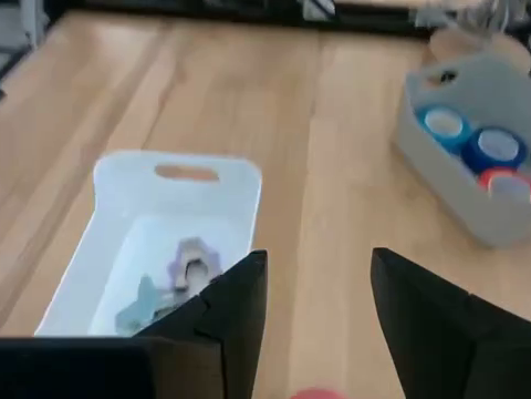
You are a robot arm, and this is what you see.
> Would the blue tape roll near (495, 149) have to shift to the right or to the left to be centred horizontally in the shot?
Left.
> fingertips short of the blue tape roll after moving the gripper 5.6 inches forward?
Yes.
